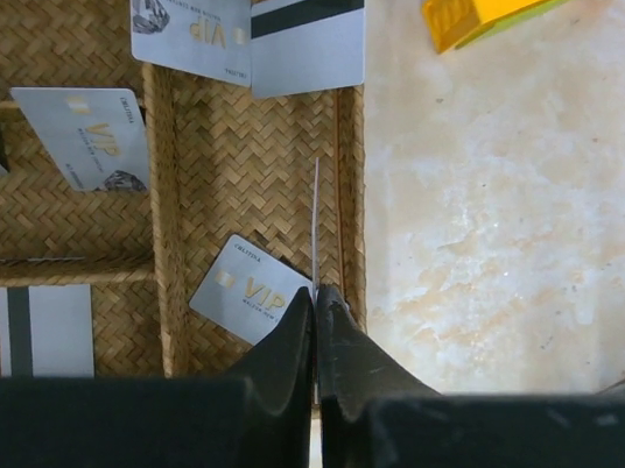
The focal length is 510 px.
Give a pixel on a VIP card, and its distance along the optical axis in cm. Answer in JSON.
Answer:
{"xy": [245, 290], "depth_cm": 31.1}

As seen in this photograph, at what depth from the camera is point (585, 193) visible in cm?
32.9

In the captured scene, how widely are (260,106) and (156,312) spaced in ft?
0.462

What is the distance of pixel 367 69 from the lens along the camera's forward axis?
30.7cm

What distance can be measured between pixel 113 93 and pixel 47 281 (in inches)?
3.78

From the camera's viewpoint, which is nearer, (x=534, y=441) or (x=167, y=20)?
(x=534, y=441)

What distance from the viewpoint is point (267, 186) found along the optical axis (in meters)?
0.309

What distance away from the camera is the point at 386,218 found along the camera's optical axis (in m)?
0.319

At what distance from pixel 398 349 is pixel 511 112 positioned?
0.556ft

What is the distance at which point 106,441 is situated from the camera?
0.032 metres

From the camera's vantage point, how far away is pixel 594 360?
0.343 m

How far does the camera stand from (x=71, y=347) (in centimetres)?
30.5

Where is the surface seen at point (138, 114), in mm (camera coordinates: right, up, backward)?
(-84, 57, -242)

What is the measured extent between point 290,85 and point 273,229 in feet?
0.287

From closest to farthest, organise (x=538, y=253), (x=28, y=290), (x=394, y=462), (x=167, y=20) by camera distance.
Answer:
(x=394, y=462) < (x=167, y=20) < (x=28, y=290) < (x=538, y=253)

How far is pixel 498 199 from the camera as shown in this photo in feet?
1.063

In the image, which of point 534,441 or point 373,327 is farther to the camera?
point 373,327

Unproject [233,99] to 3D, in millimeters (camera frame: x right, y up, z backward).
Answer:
(-47, 80, -300)

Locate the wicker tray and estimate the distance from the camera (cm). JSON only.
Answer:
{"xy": [166, 255], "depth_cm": 25.3}
